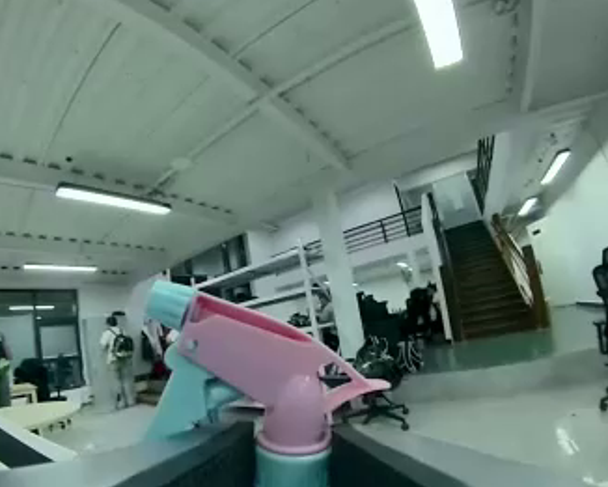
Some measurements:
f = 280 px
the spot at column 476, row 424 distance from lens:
1.81 meters
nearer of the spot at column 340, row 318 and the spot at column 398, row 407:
the spot at column 398, row 407
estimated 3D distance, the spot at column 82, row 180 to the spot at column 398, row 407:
3.76 meters
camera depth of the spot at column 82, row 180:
2.34 meters
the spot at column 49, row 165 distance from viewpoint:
2.05 meters
